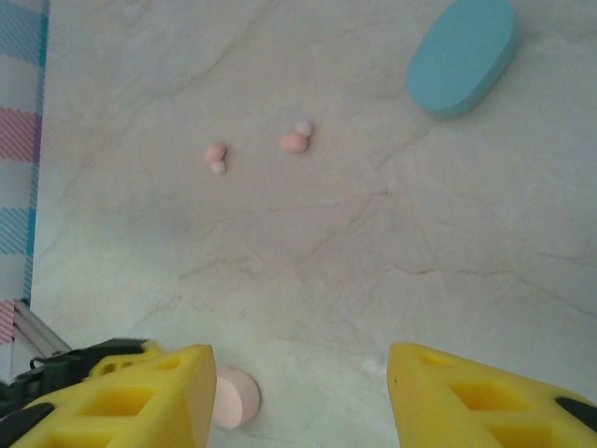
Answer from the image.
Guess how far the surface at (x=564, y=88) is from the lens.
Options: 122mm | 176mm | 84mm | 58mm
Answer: 176mm
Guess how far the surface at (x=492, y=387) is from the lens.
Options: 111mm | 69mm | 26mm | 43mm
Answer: 69mm
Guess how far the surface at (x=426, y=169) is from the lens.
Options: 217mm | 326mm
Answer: 217mm
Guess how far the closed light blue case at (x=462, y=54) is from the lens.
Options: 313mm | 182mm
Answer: 182mm
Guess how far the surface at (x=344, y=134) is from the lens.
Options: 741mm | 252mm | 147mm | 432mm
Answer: 252mm
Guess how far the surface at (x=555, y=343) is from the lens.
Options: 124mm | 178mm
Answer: 178mm
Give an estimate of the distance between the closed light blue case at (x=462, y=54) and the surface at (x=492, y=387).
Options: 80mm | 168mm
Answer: 168mm
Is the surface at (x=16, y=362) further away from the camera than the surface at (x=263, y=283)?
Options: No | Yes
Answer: Yes
